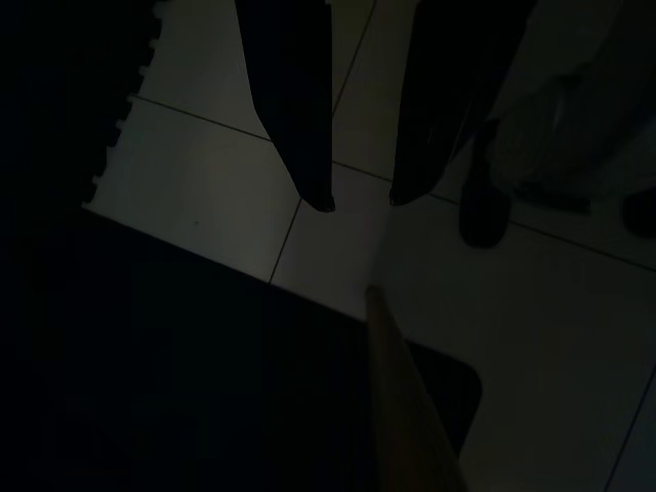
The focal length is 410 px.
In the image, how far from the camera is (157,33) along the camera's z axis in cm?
74.5

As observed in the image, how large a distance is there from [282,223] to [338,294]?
0.15 meters

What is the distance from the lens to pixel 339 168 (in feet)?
2.23

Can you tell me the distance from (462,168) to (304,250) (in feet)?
0.94

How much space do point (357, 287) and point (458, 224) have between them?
0.622ft

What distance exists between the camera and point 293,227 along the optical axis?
688 millimetres

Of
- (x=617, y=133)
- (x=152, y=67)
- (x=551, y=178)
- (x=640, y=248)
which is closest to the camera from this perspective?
(x=617, y=133)

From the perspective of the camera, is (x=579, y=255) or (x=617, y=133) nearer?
(x=617, y=133)

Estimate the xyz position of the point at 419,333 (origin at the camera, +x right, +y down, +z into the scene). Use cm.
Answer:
(14.7, 12.8, 65.0)

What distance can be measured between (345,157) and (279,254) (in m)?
0.20

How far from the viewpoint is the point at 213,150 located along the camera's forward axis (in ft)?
2.36

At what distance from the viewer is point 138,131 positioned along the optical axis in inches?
29.45

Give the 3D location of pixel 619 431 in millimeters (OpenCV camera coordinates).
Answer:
(435, 265, 602)

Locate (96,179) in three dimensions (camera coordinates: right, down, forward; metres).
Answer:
(-0.428, -0.136, 0.753)

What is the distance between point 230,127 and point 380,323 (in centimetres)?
45.2

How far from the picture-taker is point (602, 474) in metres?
0.60

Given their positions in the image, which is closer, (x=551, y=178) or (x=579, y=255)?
(x=551, y=178)

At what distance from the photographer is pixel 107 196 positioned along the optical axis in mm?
757

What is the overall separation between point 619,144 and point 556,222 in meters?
0.45

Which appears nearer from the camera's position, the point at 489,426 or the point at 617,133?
the point at 617,133

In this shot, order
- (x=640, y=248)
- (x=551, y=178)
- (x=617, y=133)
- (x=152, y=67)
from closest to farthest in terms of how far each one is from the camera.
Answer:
(x=617, y=133) < (x=551, y=178) < (x=640, y=248) < (x=152, y=67)

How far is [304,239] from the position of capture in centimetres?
68.5

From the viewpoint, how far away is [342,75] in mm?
678
